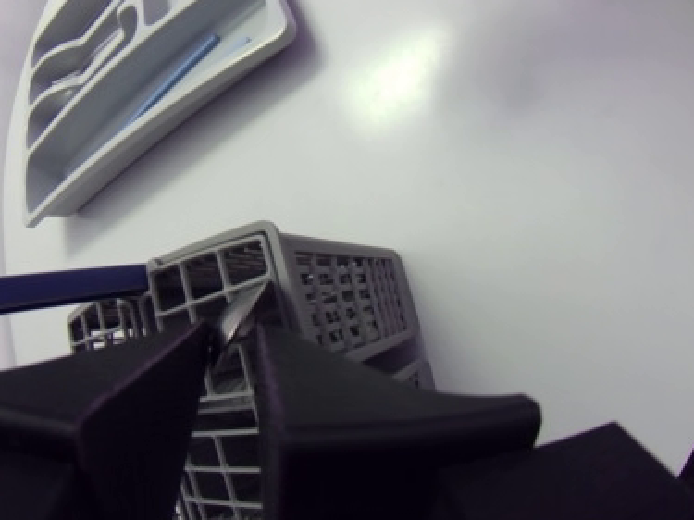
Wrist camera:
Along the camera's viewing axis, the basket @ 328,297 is 15 cm out.
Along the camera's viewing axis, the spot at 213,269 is 14 cm out.
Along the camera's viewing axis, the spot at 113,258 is 36 cm out.
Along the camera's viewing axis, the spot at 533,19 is 19 cm out.
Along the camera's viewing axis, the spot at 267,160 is 28 cm out.
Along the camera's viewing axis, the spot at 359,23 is 24 cm out.
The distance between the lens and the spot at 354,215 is 25 cm.
